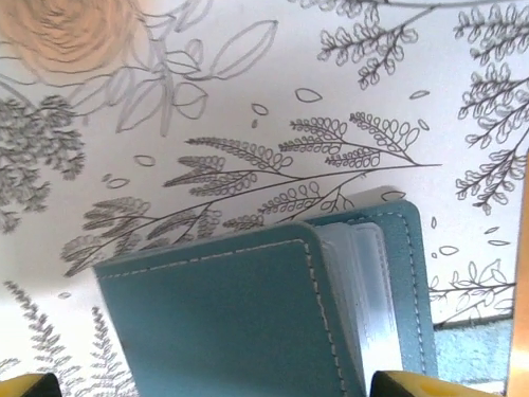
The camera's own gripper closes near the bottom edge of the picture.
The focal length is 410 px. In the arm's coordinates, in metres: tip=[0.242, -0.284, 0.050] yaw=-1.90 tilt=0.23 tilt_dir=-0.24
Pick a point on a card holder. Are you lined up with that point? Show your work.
Card holder: pixel (234, 347)
Spot straight below the gripper: (214, 372)
Error right in the image ≈ 0.005 m
Error up in the image ≈ 0.008 m
Image right, in the arm's axes = (cos(yaw), sin(yaw)) = (cos(-1.90), sin(-1.90)) = (-0.323, -0.946)
Image up, in the arm's axes = (-sin(yaw), cos(yaw)) = (0.946, -0.323)
Move = error right · image right + error up · image up = 0.005 · (-0.323, -0.946) + 0.008 · (0.946, -0.323) = (0.006, -0.007) m
New position = tip + move = (0.242, -0.284) + (0.006, -0.007) = (0.248, -0.291) m
Distance to move = √(0.006² + (-0.007)²) = 0.009 m
Lined up (within 0.02 m)? 0.009 < 0.02, so yes
